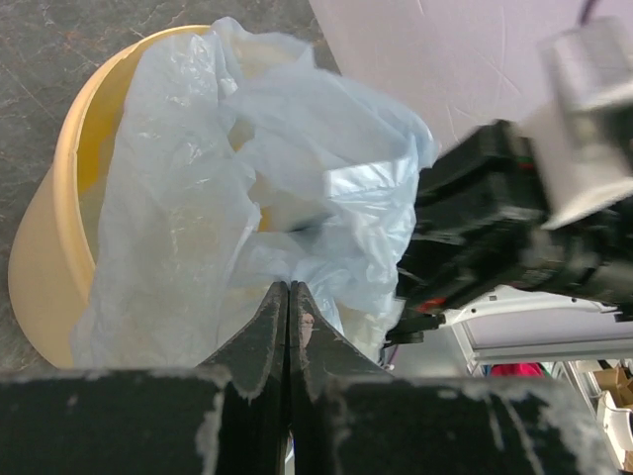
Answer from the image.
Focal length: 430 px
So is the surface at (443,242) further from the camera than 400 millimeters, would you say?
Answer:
no
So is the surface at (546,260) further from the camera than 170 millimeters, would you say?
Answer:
yes
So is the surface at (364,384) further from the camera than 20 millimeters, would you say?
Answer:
yes
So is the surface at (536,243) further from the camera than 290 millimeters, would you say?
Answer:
no
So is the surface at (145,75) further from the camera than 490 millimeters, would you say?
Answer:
no
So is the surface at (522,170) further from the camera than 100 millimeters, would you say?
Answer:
yes
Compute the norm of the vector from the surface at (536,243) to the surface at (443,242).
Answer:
Straight line: 41 millimeters.
